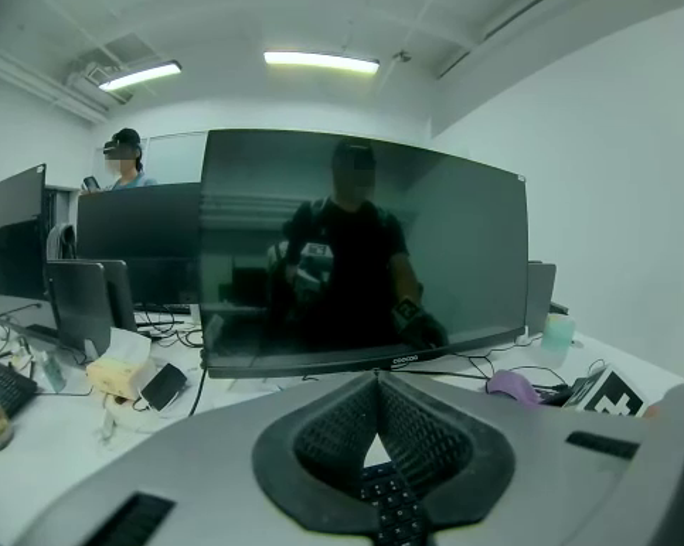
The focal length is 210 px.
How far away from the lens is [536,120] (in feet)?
3.718

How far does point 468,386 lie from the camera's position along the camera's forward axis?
393mm

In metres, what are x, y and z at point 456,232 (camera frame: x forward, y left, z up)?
(0.345, -0.203, 0.073)

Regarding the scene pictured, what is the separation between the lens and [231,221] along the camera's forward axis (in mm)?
289

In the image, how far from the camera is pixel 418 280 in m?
0.338

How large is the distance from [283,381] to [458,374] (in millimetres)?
407

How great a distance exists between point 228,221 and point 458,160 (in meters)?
0.402

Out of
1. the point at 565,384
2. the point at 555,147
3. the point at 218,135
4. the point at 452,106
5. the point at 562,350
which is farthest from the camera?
the point at 452,106

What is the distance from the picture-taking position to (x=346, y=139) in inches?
11.90

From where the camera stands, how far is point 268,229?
29.7cm

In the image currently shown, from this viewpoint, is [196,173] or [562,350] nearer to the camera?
[562,350]

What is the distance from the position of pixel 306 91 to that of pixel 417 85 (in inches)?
67.32

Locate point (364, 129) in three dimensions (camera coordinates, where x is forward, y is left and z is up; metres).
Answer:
(2.708, -0.267, 2.055)

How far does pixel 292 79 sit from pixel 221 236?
349.4cm

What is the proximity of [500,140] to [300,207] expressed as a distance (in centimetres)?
237.3

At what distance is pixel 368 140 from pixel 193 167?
134.62 inches

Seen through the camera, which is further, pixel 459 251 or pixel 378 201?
pixel 459 251

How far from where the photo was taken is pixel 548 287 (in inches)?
20.46

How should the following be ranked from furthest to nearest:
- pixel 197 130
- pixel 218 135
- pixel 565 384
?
pixel 197 130, pixel 565 384, pixel 218 135

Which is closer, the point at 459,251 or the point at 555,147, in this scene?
the point at 459,251

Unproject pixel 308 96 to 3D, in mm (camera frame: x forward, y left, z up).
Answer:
(2530, 560, 2459)

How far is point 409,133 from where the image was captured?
9.059ft

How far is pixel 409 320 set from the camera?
34.0 cm
